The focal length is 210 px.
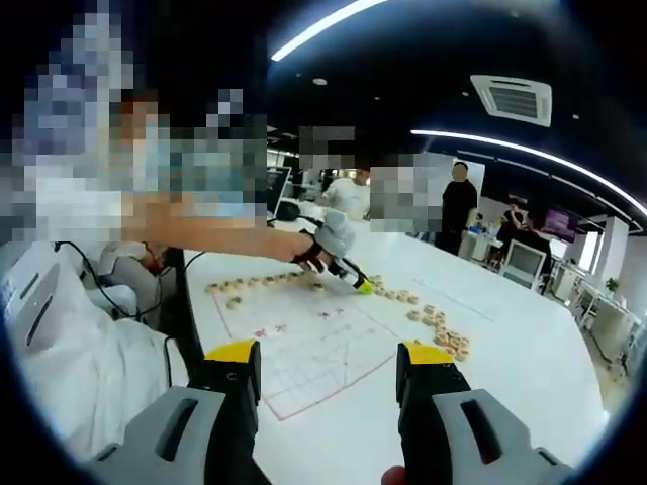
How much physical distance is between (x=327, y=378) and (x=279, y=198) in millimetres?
831

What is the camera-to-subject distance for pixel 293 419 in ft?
0.544

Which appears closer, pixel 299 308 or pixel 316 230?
pixel 299 308

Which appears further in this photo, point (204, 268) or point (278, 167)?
point (278, 167)

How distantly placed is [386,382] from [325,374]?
3.35 inches

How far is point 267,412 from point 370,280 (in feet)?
1.355

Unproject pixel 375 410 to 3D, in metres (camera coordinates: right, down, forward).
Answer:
(0.055, 0.198, 0.189)

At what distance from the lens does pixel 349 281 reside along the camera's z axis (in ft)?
1.424

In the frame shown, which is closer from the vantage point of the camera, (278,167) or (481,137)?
(278,167)

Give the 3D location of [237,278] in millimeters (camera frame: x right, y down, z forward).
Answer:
(-199, 76, 427)

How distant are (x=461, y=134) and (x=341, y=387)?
4.592 m

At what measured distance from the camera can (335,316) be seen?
0.372m

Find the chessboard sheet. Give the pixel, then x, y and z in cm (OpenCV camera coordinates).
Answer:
[303,349], at (-3.6, 15.2, 27.9)

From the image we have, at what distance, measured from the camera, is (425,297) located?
19.91 inches

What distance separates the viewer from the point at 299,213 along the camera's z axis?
42.70 inches

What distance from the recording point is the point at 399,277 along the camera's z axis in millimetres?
607

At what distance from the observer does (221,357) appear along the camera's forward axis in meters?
0.082

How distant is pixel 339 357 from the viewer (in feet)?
0.904
